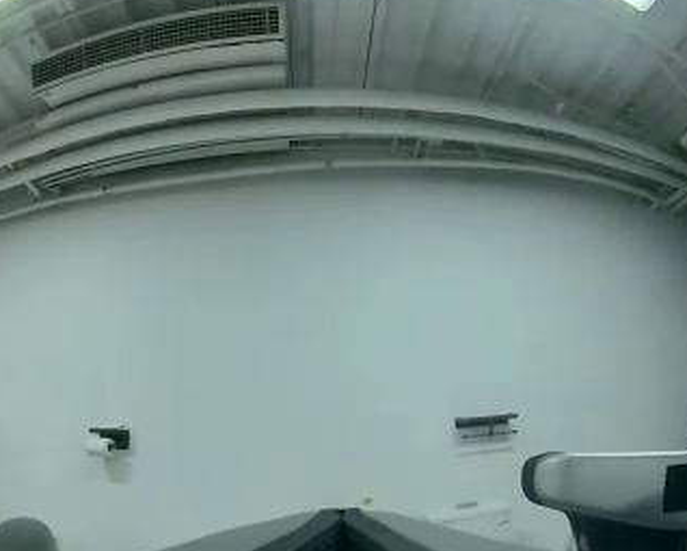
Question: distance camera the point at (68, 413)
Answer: 1.23 m

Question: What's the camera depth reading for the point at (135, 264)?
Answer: 1.60 m

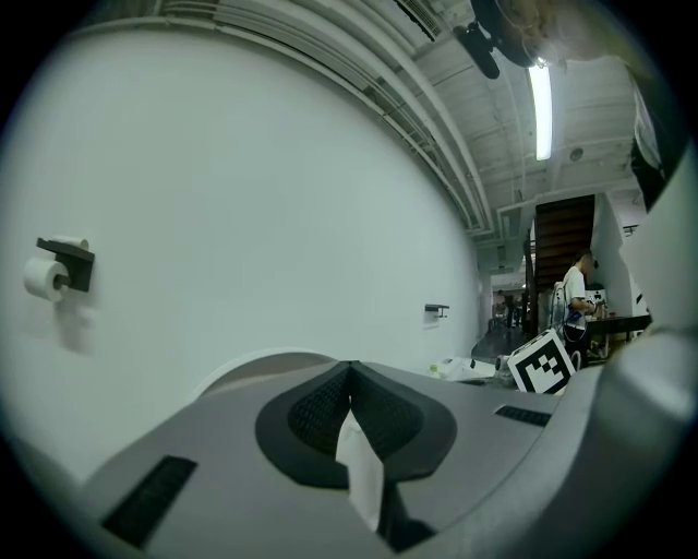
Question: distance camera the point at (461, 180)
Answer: 1.49 m

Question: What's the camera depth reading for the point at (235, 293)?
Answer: 0.40 m

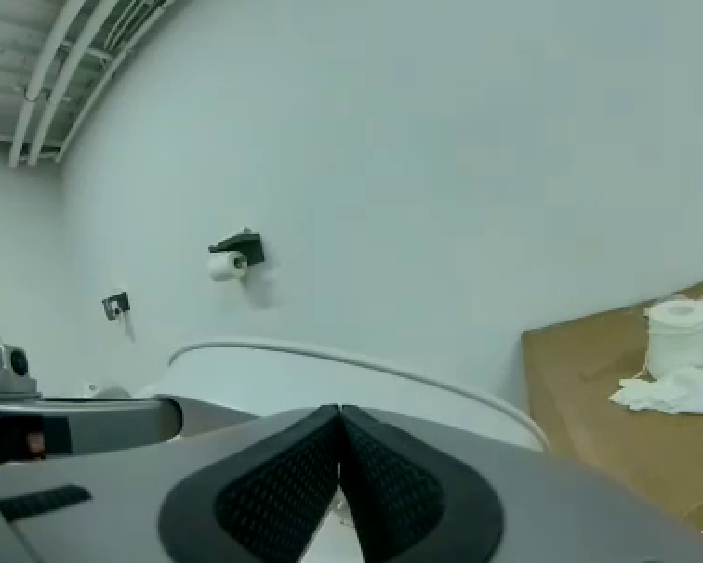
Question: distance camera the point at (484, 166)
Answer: 0.62 m

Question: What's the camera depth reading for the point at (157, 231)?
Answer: 1.13 m

